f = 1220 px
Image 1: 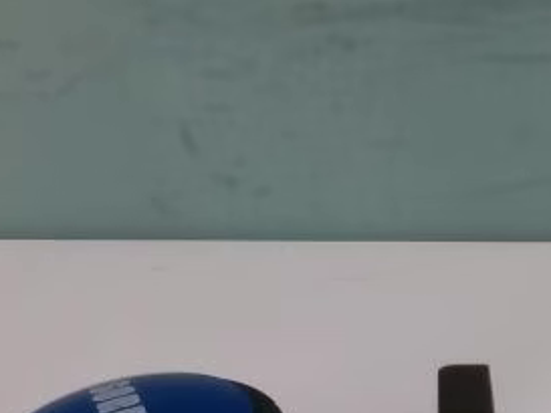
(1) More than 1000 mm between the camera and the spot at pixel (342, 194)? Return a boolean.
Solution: false
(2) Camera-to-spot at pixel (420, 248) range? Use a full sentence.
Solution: In camera coordinates, the spot at pixel (420, 248) has a depth of 510 mm.
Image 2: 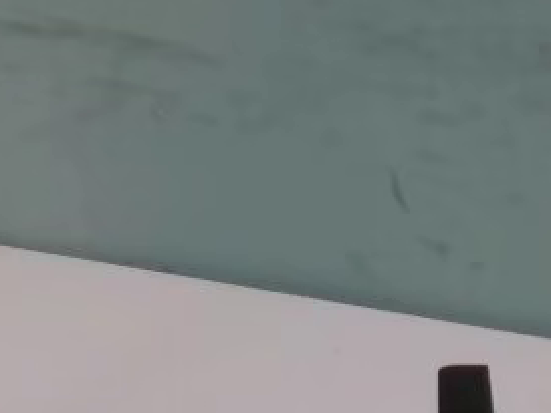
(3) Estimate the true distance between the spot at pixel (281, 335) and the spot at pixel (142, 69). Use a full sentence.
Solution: The distance separating the spot at pixel (281, 335) and the spot at pixel (142, 69) is roughly 124 mm.
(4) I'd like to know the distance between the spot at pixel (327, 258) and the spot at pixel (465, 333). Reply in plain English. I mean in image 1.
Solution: Straight-line distance, the spot at pixel (327, 258) to the spot at pixel (465, 333): 102 mm.
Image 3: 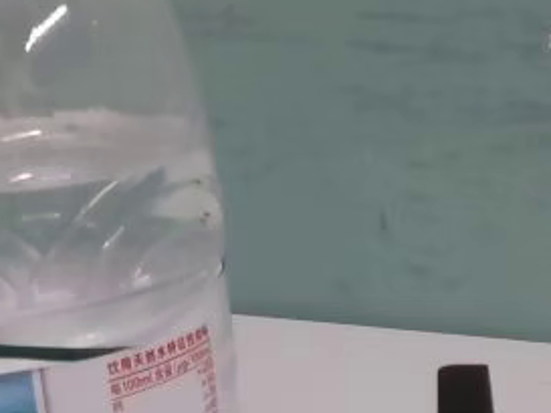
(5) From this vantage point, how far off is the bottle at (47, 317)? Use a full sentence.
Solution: The range from the camera to the bottle at (47, 317) is 198 mm.
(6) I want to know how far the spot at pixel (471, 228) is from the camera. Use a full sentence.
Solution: The range from the camera to the spot at pixel (471, 228) is 514 mm.
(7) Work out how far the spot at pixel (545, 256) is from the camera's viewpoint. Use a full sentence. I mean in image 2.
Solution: The depth at the spot at pixel (545, 256) is 410 mm.
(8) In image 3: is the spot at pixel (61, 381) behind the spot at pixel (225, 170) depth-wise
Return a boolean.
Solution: false
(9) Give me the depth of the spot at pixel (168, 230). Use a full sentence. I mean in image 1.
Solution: The photo places the spot at pixel (168, 230) at a depth of 568 mm.
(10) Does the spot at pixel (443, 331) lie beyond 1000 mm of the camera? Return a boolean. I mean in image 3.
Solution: false
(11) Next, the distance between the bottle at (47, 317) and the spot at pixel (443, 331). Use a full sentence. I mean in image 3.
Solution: The segment joining the bottle at (47, 317) and the spot at pixel (443, 331) has a length of 355 mm.
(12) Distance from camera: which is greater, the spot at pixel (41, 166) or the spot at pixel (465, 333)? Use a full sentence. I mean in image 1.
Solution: Between the spot at pixel (41, 166) and the spot at pixel (465, 333), the more distant from the lens is the spot at pixel (41, 166).
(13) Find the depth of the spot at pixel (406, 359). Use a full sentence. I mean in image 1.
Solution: The depth at the spot at pixel (406, 359) is 412 mm.
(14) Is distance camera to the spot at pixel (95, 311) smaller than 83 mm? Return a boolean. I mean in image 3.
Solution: false
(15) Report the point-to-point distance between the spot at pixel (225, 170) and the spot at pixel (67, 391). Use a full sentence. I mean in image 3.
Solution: The estimated distance from the spot at pixel (67, 391) to the spot at pixel (225, 170) is 368 mm.
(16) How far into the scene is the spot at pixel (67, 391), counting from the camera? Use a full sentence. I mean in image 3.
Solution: Looking through the camera, the spot at pixel (67, 391) is about 201 mm away.
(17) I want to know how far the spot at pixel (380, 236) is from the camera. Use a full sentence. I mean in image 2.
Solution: The range from the camera to the spot at pixel (380, 236) is 450 mm.
